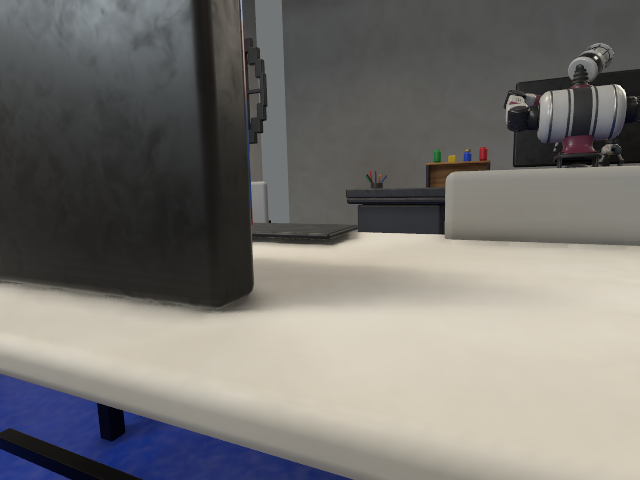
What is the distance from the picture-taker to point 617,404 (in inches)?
8.67

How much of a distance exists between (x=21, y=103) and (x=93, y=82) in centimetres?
12.6

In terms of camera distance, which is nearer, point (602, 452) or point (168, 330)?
point (602, 452)

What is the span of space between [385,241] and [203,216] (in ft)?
1.70

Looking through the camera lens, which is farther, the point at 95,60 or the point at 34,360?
the point at 95,60

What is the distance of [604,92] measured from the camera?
170.2cm

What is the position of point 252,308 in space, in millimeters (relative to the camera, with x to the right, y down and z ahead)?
(-68, 69, 407)

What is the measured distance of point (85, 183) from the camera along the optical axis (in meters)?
0.45

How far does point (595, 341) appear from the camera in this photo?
30.5cm

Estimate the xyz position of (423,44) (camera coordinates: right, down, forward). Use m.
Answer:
(1.727, -3.261, 6.737)

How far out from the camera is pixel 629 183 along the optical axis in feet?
2.31

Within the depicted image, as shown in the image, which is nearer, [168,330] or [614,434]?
[614,434]

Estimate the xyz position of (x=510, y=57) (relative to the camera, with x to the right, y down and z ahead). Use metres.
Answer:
(2.944, -2.820, 6.240)

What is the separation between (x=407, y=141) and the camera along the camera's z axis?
278.08 inches

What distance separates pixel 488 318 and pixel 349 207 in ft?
24.16

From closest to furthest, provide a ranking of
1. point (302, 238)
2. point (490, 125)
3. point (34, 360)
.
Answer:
point (34, 360) → point (302, 238) → point (490, 125)

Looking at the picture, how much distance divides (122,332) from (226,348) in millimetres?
107

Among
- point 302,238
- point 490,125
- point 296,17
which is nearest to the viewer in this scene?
point 302,238

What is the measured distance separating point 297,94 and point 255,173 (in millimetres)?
2114

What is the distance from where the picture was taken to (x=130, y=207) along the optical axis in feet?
1.39

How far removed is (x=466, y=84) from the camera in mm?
6549

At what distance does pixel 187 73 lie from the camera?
1.208 feet

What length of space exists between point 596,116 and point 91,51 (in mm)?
1932
